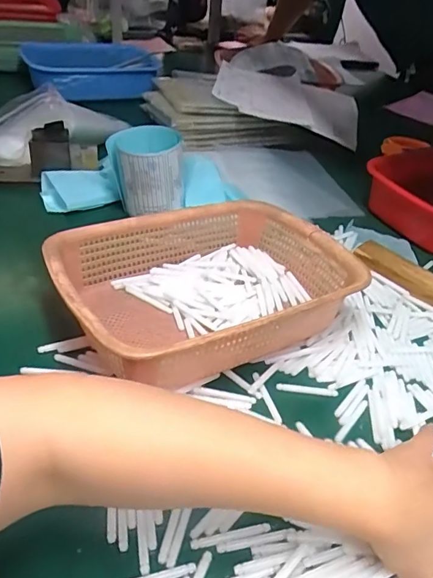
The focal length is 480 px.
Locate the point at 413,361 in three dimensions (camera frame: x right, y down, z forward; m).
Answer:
(0.202, 0.075, 0.493)

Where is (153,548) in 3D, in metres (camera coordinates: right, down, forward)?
(-0.043, 0.177, 0.326)

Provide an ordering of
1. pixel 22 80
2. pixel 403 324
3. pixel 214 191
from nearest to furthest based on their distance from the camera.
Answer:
pixel 403 324, pixel 214 191, pixel 22 80

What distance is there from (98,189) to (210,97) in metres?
0.288

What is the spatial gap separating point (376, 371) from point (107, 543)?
0.292m

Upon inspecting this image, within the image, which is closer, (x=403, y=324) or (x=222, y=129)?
(x=403, y=324)

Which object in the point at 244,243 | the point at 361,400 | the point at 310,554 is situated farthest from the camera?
the point at 244,243

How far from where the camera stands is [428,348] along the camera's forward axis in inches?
19.90

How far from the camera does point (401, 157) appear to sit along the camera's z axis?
0.758 metres

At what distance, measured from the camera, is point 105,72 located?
3.265 feet

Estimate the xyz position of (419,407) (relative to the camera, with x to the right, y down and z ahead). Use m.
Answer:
(0.188, 0.109, 0.442)

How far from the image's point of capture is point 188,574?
1.030ft

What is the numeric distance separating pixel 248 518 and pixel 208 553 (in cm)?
3.8

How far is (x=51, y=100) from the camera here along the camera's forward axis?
699 millimetres

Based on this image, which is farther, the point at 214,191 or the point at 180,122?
the point at 180,122

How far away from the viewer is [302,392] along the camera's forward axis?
45.0 cm

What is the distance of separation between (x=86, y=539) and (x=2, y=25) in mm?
1166

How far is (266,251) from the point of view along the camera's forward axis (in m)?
0.593

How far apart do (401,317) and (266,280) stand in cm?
15.7

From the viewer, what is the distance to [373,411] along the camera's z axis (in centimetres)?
43.7

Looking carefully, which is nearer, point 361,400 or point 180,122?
point 361,400

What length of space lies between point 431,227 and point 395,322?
0.212 metres

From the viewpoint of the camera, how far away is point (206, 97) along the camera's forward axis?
33.62 inches
